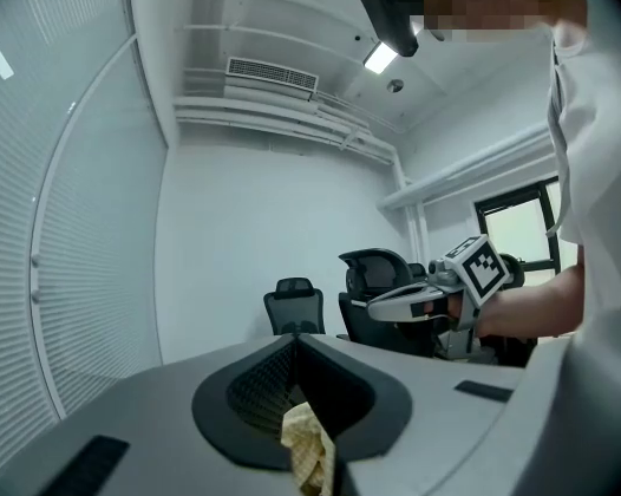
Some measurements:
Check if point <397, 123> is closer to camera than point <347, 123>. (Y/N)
N.
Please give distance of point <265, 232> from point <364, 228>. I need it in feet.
Best guess: 4.3 feet.
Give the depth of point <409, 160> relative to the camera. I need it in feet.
Depth: 7.6 feet.
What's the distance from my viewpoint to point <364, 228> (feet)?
Looks like 7.7 feet.
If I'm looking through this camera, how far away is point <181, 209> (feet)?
Around 4.4 feet.
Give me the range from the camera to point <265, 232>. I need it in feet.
About 5.7 feet.
